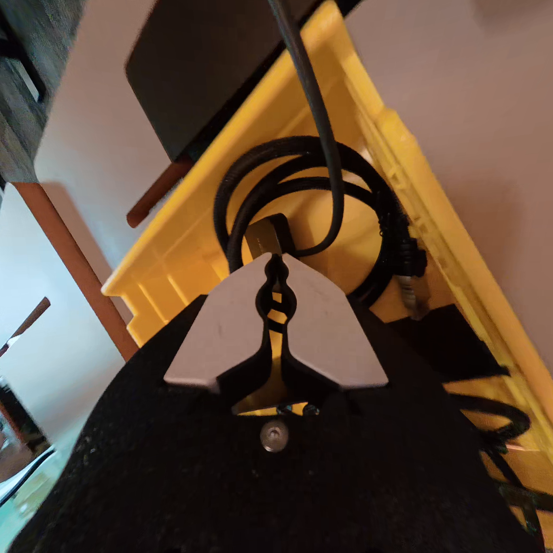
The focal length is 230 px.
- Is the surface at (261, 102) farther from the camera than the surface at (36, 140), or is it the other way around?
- Out of the surface at (261, 102) and the surface at (36, 140), the one further from the camera is the surface at (36, 140).
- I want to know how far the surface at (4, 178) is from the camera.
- The surface at (4, 178) is at a depth of 204.0 cm.
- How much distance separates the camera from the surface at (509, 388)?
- The distance from the camera to the surface at (509, 388) is 13.2 cm.
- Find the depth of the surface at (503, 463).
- The surface at (503, 463) is at a depth of 15.1 cm.
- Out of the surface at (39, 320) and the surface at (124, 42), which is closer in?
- Measured from the camera, the closer of the surface at (39, 320) and the surface at (124, 42) is the surface at (124, 42).
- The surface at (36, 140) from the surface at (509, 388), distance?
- A string stretched from the surface at (36, 140) to the surface at (509, 388) would measure 254.1 cm.
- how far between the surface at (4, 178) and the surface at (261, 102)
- The surface at (4, 178) and the surface at (261, 102) sit about 318.7 cm from each other.
